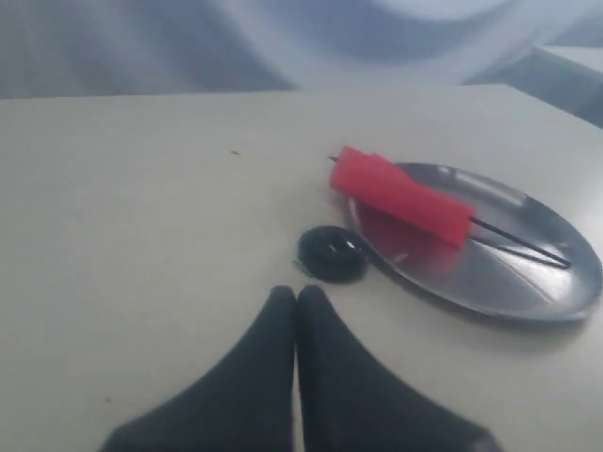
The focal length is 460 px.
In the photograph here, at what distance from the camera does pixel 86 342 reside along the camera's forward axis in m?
0.313

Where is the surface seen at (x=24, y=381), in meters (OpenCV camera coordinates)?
(-0.166, 0.107, 0.282)

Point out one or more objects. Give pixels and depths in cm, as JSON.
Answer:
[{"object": "flag", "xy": [400, 194], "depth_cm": 46.7}]

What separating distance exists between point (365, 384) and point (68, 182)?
466 millimetres

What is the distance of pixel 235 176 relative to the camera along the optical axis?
0.525 meters

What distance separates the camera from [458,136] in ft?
2.444

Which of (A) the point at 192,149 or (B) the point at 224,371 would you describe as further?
(A) the point at 192,149

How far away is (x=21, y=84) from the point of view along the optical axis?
89.2 centimetres

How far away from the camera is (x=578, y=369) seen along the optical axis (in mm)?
361

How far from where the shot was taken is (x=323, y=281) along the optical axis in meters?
0.400

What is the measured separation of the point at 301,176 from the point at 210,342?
265mm

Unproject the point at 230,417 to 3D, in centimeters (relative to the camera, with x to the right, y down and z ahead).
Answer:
(-0.9, 2.7, 5.9)

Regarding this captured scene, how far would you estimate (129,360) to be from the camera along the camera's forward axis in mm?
306

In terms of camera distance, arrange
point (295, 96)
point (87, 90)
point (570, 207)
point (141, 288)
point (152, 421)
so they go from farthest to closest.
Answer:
point (87, 90) → point (295, 96) → point (570, 207) → point (141, 288) → point (152, 421)

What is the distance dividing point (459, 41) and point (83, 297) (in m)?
1.416

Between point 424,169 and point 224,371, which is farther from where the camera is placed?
point 424,169

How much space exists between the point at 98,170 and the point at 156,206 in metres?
0.089

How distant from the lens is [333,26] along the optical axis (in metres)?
1.190
